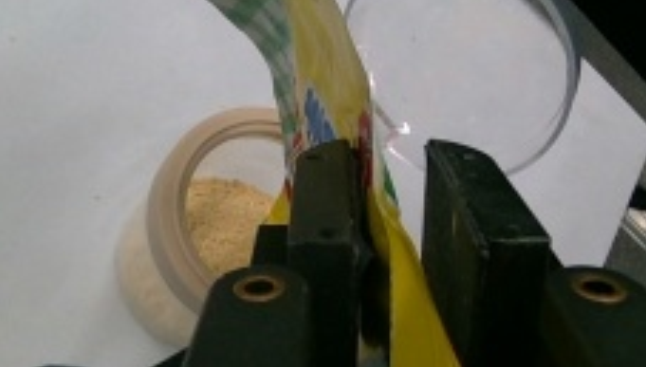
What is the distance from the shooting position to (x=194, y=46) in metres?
0.33

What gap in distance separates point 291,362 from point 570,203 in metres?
0.39

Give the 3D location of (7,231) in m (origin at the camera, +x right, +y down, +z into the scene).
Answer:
(-0.133, 0.020, 0.261)

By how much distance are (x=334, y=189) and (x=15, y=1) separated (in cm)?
26.2

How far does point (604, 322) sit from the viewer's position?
0.07m

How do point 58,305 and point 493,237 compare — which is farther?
point 58,305

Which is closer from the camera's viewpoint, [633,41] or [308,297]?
[308,297]

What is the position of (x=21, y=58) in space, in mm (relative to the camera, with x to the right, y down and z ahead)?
(-140, -58, 286)

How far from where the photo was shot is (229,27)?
1.115ft

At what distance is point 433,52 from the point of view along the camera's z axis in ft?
0.67

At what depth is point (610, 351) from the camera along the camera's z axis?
6.3 centimetres

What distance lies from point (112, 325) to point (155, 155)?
0.08 meters

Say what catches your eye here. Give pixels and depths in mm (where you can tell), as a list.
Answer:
- small round cup (200, 220)
- bag (408, 342): 81 mm
- clear round lid (462, 44)

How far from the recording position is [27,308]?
0.836 ft

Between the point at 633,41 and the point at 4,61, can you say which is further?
the point at 633,41

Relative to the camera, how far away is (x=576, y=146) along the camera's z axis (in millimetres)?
429

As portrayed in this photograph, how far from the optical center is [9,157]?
0.887ft

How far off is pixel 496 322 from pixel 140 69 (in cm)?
26.7
